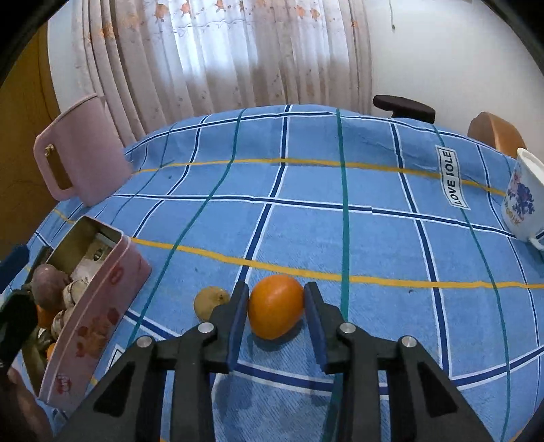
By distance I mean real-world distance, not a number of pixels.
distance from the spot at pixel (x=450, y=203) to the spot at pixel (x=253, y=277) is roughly 24.0cm
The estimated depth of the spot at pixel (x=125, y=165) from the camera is 34.9cm.
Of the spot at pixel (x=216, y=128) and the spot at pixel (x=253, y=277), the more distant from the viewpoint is the spot at pixel (x=216, y=128).
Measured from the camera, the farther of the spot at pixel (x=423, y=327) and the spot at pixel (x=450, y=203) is the spot at pixel (x=450, y=203).
